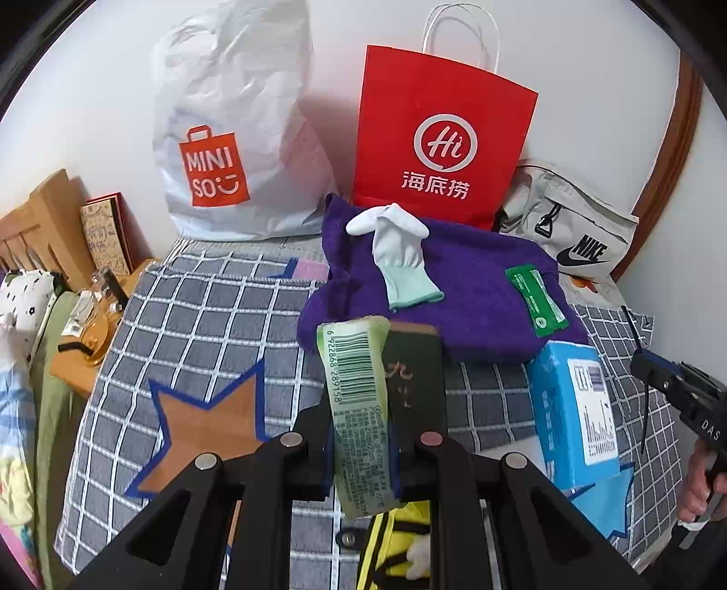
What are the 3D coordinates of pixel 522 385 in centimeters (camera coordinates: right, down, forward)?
(18.7, 8.0, 27.4)

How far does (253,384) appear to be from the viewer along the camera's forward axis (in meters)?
0.246

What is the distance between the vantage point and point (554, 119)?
0.318 meters

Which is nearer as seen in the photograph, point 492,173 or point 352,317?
point 352,317

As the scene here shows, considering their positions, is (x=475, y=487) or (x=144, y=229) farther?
(x=144, y=229)

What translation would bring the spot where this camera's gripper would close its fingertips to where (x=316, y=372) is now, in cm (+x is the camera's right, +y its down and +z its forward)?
(-4.0, 1.9, 12.8)

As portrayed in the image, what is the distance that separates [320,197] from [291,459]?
339mm

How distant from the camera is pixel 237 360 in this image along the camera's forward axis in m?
0.260

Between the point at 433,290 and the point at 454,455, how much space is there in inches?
10.78

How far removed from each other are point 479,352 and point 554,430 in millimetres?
116

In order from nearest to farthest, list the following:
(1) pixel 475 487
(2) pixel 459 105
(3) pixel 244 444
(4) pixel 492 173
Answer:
(1) pixel 475 487, (3) pixel 244 444, (2) pixel 459 105, (4) pixel 492 173

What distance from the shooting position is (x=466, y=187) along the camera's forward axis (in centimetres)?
34.5

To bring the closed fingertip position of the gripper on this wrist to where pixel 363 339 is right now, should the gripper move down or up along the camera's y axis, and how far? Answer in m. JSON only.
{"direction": "up", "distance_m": 0.026}

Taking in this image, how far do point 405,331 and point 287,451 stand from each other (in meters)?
0.168

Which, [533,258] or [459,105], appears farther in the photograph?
[533,258]

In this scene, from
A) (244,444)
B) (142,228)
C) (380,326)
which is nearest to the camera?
(380,326)

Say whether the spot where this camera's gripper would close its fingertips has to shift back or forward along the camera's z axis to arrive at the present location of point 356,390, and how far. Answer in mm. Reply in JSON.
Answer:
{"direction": "back", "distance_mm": 33}

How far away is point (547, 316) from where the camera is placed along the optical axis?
1.072ft

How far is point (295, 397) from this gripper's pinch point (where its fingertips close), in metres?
0.131

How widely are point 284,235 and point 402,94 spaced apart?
0.242 m

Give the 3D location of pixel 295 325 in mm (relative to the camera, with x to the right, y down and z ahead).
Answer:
(-67, 10, 289)

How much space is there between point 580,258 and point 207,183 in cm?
59.1

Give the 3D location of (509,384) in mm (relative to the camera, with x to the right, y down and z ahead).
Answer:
(168, 77, 273)

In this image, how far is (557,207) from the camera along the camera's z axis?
13.67 inches

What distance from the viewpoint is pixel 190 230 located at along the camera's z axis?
34.4cm

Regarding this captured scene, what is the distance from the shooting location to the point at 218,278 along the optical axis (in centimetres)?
31.3

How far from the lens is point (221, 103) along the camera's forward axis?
0.623 feet
